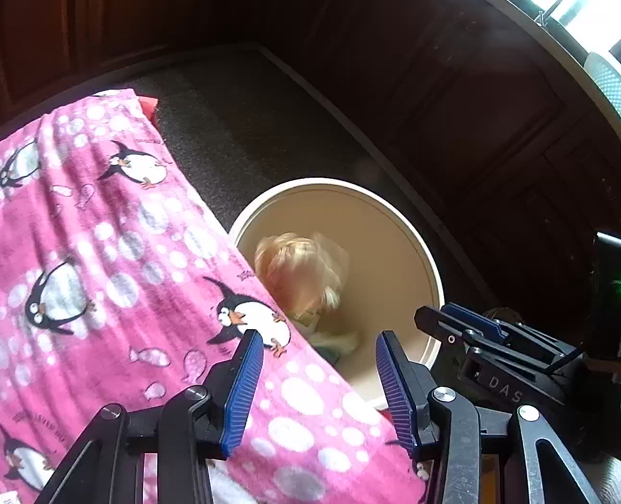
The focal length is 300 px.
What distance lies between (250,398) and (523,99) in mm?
907

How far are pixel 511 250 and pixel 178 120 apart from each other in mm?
1230

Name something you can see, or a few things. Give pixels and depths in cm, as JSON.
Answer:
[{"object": "pink penguin cloth", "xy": [82, 242], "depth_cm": 15.1}]

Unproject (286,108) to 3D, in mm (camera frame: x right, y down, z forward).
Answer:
(-97, -577, 1093)

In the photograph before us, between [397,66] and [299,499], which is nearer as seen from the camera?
[299,499]

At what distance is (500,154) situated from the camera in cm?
72.0

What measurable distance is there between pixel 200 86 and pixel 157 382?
3.981ft

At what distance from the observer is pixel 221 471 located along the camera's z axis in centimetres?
11.6

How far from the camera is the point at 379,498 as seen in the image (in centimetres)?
10.9

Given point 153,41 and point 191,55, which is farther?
point 191,55

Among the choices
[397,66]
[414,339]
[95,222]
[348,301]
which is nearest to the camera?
[95,222]

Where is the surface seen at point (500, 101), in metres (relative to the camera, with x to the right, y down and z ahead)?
(0.533, -0.439, 0.633)

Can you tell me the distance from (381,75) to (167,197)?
3.183 ft

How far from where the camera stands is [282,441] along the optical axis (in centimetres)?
12.7

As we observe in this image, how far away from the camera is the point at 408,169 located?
1.011 m

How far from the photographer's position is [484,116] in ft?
2.291

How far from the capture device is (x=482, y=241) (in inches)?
35.67

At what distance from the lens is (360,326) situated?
1.626 feet
